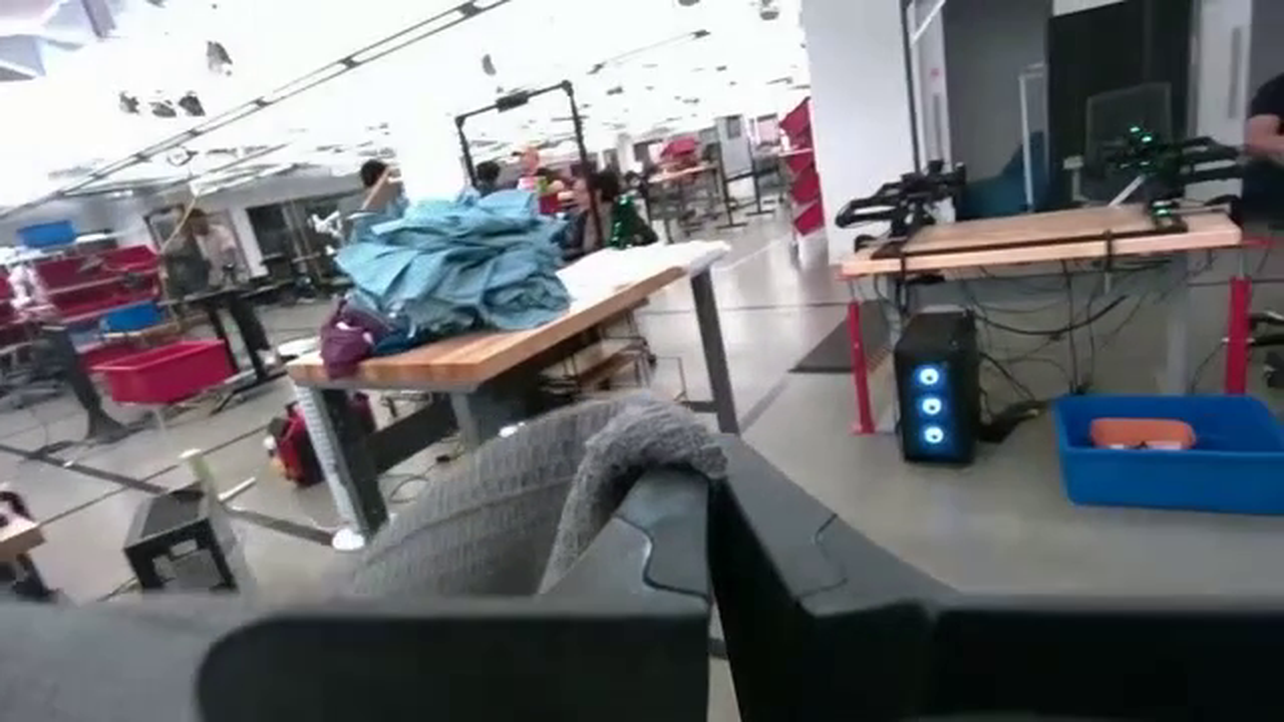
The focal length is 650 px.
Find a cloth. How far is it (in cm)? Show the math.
Pixel: (452, 267)
Opposite edges: (348, 273), (558, 255)
Apparent size = sqrt((558 - 348)^2 + (273 - 255)^2) = 211 px
Actual size: about 54.5 cm
Distance = focal length * actual size / apparent size = 650 * 54.5 / 211 = 167.9 cm
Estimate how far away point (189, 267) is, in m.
4.86
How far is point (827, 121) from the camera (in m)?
5.35
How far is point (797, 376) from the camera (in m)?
3.87
